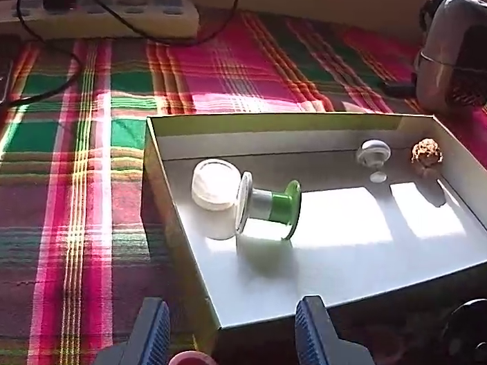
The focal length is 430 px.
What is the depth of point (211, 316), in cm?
15.8
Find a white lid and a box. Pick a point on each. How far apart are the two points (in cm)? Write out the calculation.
White lid: pixel (216, 179), depth ~ 24.6 cm
Box: pixel (409, 242), depth ~ 26.1 cm
Difference across the image ~ 13.1 cm
Depth difference = 26.1 - 24.6 = 1.5 cm
Distance = sqrt(difference across the image**2 + depth difference**2) = sqrt(13.1**2 + 1.5**2) = 13.2 cm
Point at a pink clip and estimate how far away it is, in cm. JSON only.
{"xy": [189, 360], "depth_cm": 16.3}
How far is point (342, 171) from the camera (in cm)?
30.0
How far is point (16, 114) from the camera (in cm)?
28.9
